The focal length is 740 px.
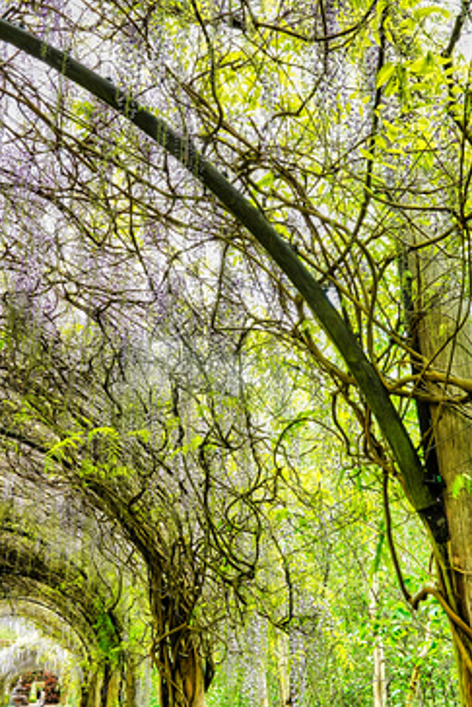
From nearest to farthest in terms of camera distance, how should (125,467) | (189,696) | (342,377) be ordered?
(342,377) < (125,467) < (189,696)

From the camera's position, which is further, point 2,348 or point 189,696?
point 189,696

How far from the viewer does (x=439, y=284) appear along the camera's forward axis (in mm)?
1819

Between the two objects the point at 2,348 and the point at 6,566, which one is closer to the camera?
the point at 2,348

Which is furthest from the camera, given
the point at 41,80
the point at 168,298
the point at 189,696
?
the point at 189,696

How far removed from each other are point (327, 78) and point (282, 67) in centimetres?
20

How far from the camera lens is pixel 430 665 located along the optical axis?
4815 mm

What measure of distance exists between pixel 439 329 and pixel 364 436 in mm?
323

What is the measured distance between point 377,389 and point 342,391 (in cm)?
22

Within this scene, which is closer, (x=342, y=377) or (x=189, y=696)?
(x=342, y=377)

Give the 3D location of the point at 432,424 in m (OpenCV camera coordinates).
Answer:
(0.46, 0.16, 1.74)

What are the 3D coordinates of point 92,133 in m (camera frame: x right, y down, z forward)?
(-0.51, -0.80, 2.63)

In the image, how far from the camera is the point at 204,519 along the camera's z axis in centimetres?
414

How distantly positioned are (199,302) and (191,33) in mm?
1527

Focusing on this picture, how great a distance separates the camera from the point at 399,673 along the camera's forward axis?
675 cm

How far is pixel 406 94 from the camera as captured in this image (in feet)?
5.24

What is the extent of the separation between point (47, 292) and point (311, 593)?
2.61 meters

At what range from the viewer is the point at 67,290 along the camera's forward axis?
3912 mm

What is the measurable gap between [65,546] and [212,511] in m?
4.91

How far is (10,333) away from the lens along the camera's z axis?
4.18 metres

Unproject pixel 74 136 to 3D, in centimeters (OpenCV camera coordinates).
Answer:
(-59, -80, 269)

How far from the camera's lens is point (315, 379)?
8.23 ft

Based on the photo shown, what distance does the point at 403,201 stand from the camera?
75.8 inches
